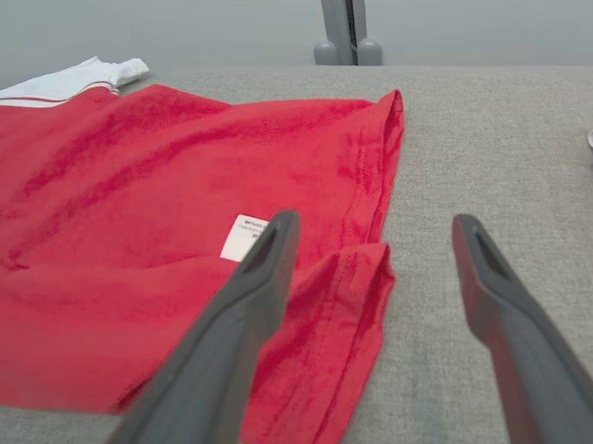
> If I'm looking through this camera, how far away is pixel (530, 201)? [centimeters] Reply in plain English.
About 20.4 cm from the camera.
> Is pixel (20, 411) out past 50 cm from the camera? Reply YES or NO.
NO
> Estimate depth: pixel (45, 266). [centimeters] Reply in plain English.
22.5 cm.
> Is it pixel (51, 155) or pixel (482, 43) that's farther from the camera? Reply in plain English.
Pixel (482, 43) sits farther back.
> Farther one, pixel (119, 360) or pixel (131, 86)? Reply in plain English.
Pixel (131, 86).
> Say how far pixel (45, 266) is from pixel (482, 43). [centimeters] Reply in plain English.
Roughly 60.0 cm.
